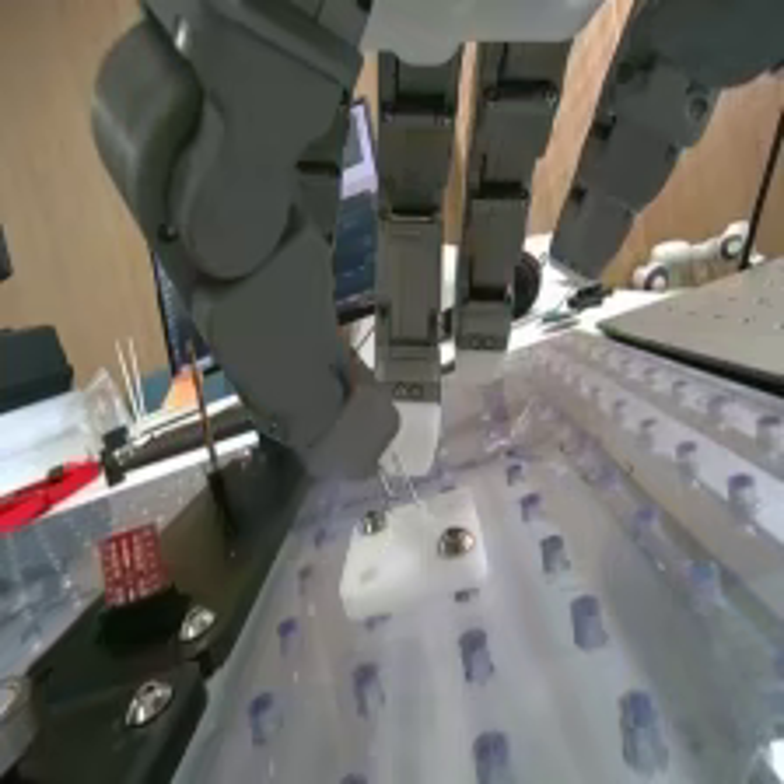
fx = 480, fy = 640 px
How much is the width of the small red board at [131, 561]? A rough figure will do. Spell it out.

eighteen millimetres

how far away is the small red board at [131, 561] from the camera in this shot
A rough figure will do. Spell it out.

one hundred forty-nine millimetres

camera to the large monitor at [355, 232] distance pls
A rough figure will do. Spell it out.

nine hundred sixty-four millimetres

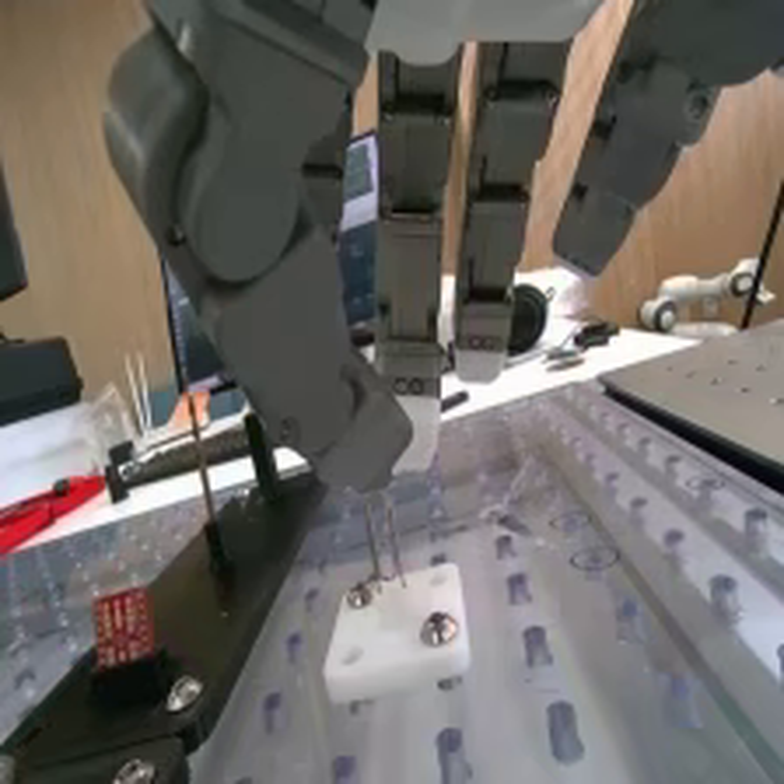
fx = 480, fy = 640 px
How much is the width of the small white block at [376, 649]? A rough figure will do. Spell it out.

thirty-eight millimetres

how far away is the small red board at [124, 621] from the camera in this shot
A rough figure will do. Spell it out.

one hundred fifty-two millimetres

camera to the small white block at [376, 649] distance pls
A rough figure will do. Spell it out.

one hundred thirty millimetres

